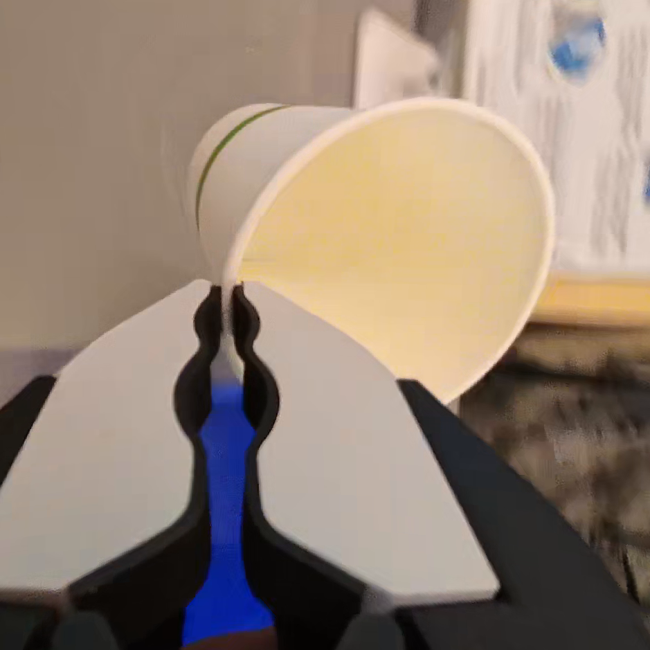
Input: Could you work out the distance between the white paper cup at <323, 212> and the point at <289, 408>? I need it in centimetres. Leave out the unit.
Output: 8.3
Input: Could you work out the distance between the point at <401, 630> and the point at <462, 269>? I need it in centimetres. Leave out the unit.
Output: 11.6
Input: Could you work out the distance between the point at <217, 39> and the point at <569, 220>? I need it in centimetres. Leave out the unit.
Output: 30.9
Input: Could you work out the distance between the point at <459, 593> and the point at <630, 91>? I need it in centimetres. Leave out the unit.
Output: 49.2
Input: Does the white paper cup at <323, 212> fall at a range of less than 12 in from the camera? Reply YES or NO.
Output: YES
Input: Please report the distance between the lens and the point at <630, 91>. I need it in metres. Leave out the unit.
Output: 0.465
